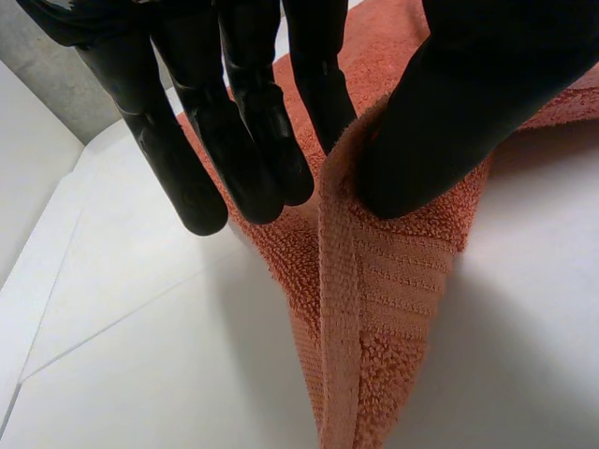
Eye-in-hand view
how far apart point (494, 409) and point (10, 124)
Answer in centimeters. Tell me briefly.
Point (494, 409) and point (10, 124) sit about 60.6 centimeters from each other.
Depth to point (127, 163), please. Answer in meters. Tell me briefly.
Looking through the camera, point (127, 163) is about 0.414 meters away.
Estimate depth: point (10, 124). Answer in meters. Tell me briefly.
From where the picture was taken, point (10, 124) is about 0.480 meters away.
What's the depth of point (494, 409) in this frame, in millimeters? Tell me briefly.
The camera is separated from point (494, 409) by 102 millimeters.
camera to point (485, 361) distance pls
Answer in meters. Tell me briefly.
The range from the camera to point (485, 361) is 0.111 meters.
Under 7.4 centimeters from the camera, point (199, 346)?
nope
